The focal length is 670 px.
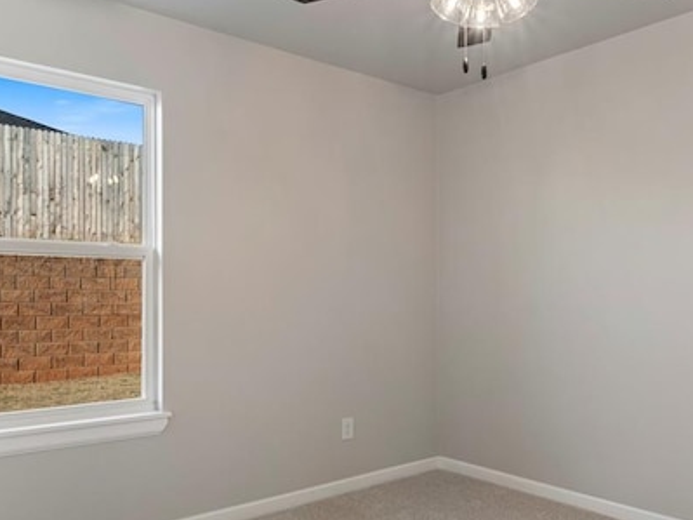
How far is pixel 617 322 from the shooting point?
3399 millimetres

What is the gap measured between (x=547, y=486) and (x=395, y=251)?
1.63 meters

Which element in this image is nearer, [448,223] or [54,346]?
[54,346]

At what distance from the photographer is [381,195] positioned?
416cm

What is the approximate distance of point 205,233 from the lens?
3.40 m

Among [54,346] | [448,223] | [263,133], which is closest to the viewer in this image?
[54,346]

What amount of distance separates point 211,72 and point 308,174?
756 mm

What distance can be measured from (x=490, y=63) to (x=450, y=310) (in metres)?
1.54

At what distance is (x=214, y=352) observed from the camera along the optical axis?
3418 millimetres

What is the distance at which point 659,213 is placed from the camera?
3235 mm

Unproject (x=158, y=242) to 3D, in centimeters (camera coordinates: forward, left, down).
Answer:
(326, 89, -8)

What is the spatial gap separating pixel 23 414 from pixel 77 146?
119 cm

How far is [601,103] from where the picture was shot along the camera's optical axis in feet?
11.4

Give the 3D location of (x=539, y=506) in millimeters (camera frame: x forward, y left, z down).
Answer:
(3537, -1030, 1316)

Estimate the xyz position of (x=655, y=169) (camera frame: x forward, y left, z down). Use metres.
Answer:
(3.26, -1.53, -0.45)

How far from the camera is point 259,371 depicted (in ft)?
11.7

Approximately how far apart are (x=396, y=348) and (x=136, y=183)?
185 cm

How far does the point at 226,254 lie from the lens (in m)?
3.47

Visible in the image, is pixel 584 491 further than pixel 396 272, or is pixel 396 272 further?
pixel 396 272

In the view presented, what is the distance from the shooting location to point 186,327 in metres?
3.33

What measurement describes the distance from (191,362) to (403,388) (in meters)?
1.46

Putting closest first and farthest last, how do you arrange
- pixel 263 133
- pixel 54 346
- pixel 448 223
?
pixel 54 346, pixel 263 133, pixel 448 223

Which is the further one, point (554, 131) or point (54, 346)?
point (554, 131)
